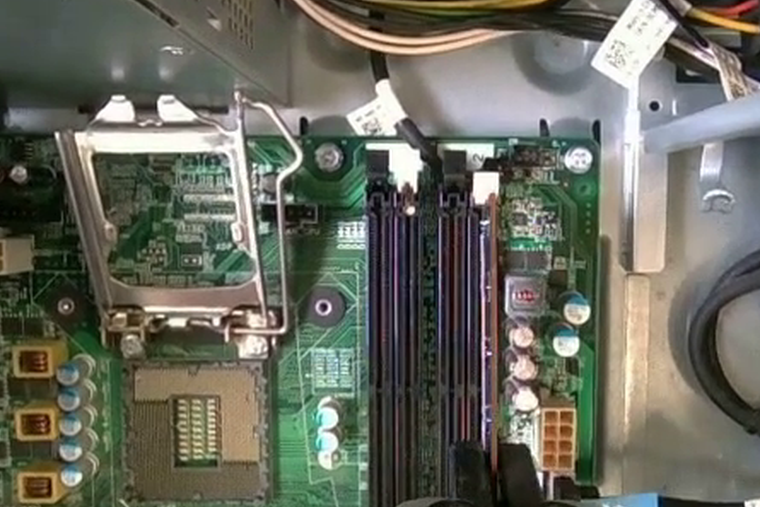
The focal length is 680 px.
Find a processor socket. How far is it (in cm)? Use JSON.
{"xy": [198, 427], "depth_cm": 19.8}
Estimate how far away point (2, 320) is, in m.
0.194
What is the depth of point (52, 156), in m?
0.190
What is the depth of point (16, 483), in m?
0.199
